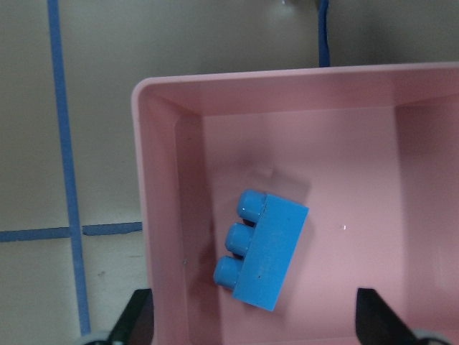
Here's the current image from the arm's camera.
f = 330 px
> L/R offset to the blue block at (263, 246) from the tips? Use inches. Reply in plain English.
The lateral move that lines the hand up with the blue block at (263, 246) is 0.5in right.
